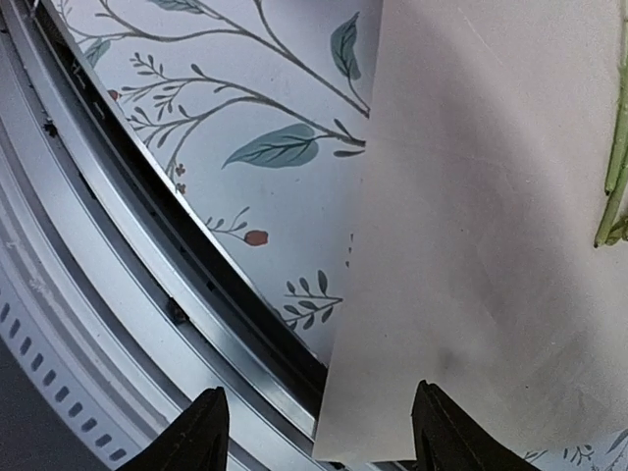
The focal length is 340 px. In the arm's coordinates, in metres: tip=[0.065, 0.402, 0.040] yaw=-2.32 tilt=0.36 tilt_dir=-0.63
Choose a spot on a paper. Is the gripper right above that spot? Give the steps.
Paper: pixel (485, 296)
Going straight down, the gripper lands at: (323, 364)
Offset right in the image ≈ 0.064 m
Offset up in the image ≈ 0.024 m
Image right, in the arm's axes = (cos(yaw), sin(yaw)) = (cos(-2.32), sin(-2.32)) = (-0.681, -0.732)
Image up, in the arm's axes = (-sin(yaw), cos(yaw)) = (0.732, -0.681)
Move = offset right × image right + offset up × image up = 0.064 × (-0.681, -0.732) + 0.024 × (0.732, -0.681) = (-0.026, -0.063) m
Target = tip + move = (0.065, 0.402) + (-0.026, -0.063) = (0.039, 0.339) m
Distance to move = √((-0.026)² + (-0.063)²) = 0.068 m
Lined up (within 0.02 m)? 0.068 ≥ 0.02, so no
